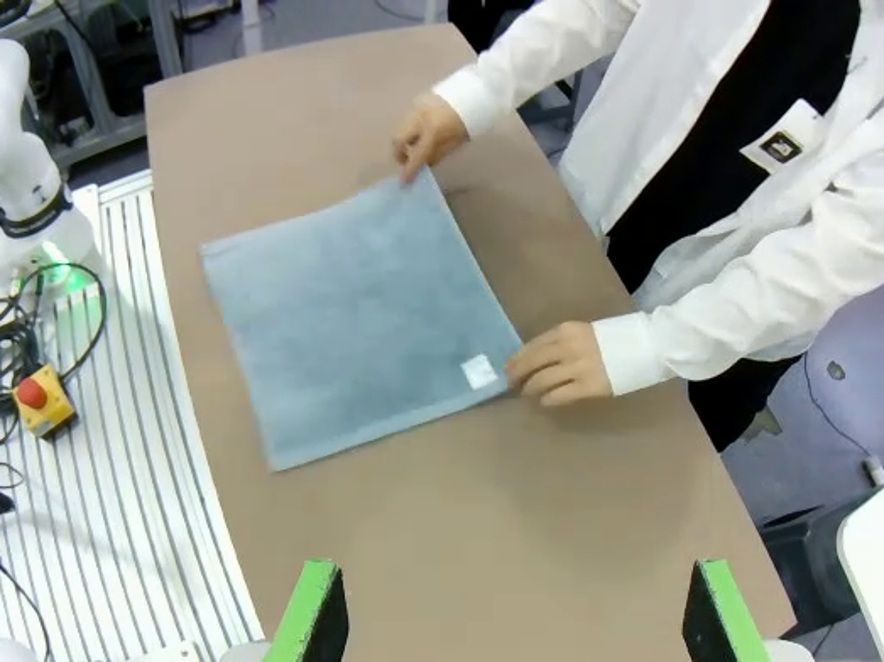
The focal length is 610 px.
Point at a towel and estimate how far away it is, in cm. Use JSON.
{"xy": [371, 330], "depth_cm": 74.5}
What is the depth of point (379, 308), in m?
0.758
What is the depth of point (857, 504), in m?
1.350
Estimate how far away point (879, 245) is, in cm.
51.2
